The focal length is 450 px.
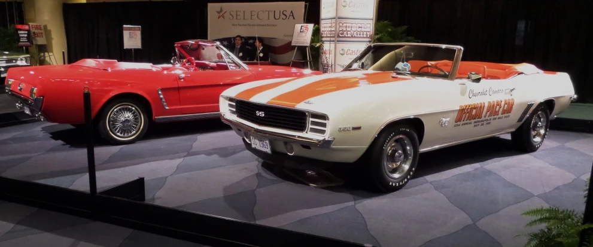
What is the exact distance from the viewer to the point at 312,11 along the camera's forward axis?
11.6m

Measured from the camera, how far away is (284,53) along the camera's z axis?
11.4 m

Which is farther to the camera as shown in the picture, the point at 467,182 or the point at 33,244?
the point at 467,182

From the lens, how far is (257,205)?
3646 millimetres

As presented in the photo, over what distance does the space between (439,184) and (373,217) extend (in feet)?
3.72

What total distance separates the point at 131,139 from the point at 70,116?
788mm

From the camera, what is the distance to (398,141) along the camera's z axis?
12.9ft

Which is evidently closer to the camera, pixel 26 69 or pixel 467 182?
pixel 467 182

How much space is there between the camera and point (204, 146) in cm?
560

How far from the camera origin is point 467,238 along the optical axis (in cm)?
312

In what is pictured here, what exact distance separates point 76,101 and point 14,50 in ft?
33.6

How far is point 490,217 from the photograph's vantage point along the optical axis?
3.49 metres

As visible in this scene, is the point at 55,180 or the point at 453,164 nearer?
the point at 55,180

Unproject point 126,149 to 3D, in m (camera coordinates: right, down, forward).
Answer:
(-2.02, 0.31, 5.36)

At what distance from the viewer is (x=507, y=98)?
4715 mm

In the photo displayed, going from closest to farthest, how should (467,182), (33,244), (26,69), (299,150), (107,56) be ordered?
(33,244), (299,150), (467,182), (26,69), (107,56)

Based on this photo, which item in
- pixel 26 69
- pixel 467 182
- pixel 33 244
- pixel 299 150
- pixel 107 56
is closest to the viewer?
pixel 33 244

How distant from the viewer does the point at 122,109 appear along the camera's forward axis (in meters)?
5.48

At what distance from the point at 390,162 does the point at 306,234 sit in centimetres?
153

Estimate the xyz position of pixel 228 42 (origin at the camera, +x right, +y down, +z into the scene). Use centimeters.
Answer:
(-167, -197, 1103)

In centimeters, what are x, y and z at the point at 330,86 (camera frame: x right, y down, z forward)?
(30, -33, 396)

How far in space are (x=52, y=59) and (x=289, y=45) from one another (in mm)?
8222

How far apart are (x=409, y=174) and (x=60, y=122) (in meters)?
3.89
